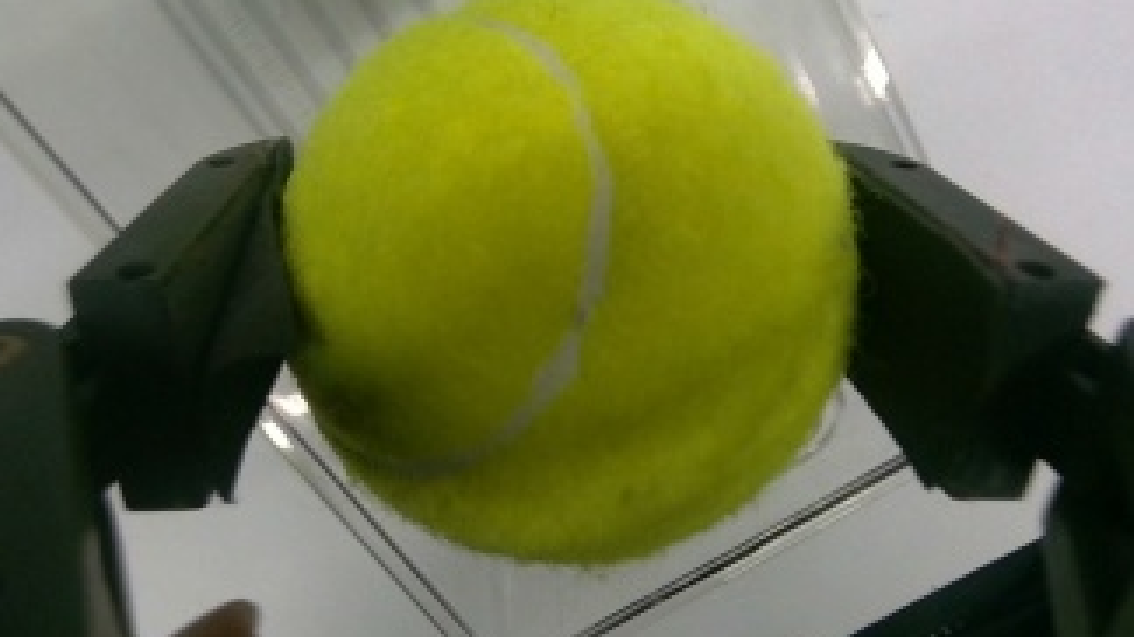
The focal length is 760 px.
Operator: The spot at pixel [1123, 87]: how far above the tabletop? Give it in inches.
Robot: 0.0 in
